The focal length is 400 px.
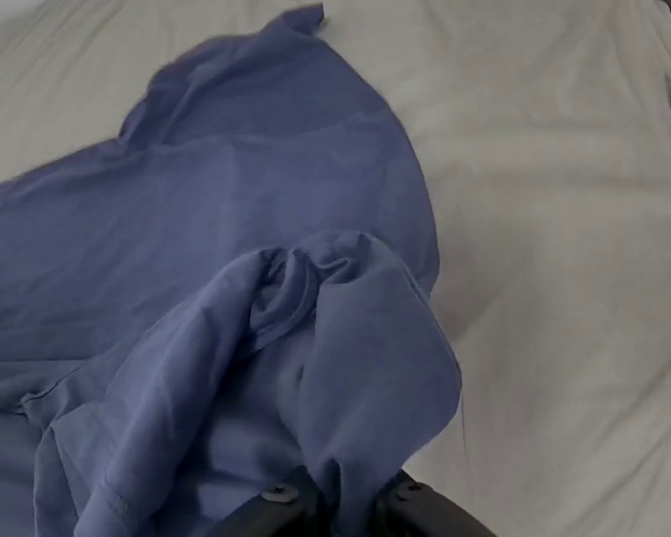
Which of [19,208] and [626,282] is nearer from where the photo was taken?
[626,282]

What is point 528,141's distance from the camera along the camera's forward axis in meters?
0.255

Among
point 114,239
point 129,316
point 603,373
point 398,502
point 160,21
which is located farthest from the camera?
point 160,21

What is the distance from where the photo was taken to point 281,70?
12.59 inches

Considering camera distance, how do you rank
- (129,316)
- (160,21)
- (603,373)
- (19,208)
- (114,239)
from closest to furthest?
(603,373) → (129,316) → (114,239) → (19,208) → (160,21)

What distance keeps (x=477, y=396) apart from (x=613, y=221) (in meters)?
0.150

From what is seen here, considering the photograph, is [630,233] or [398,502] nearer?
[398,502]

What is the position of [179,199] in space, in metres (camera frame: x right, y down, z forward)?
(-0.112, -0.050, 0.273)

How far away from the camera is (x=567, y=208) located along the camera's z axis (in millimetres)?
229

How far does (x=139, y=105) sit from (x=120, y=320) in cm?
20.5

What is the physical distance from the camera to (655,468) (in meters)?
0.152

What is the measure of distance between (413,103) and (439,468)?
24.9 cm

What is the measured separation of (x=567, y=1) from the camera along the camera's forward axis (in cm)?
33.5

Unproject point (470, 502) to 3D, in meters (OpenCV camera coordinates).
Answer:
(0.066, 0.114, 0.166)

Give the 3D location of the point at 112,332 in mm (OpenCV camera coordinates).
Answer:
(-146, 40, 234)

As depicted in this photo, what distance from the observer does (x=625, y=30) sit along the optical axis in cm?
29.8

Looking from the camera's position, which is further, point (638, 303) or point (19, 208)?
point (19, 208)

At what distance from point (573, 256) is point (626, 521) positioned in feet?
0.515

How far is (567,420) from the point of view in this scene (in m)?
0.175

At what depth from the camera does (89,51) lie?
0.432 meters

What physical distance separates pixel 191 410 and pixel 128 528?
6.1 centimetres

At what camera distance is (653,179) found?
0.230 m
